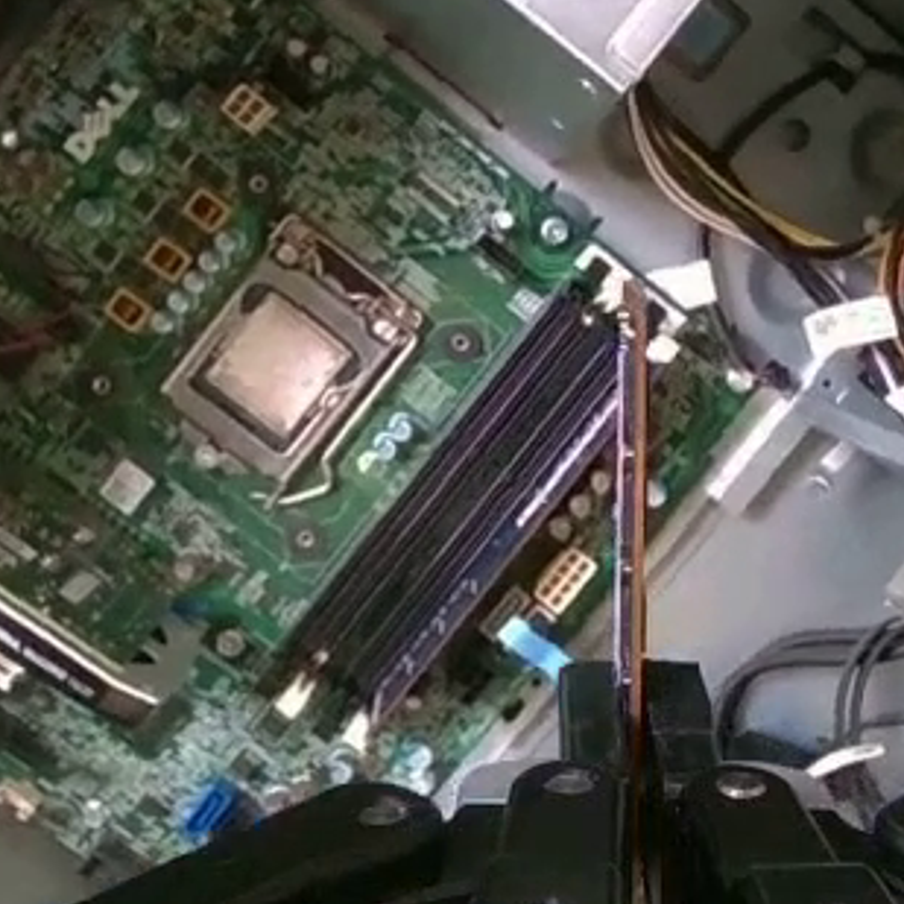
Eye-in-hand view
- To find the motherboard located at (168, 472) in a copy of this photo rotated 180 degrees, should you look on the left or right?
- Right.
- If one sentence says the motherboard located at (168, 472) is not left of centre and another says the motherboard located at (168, 472) is not right of centre, which sentence is wrong, the second or the first?
- The first.
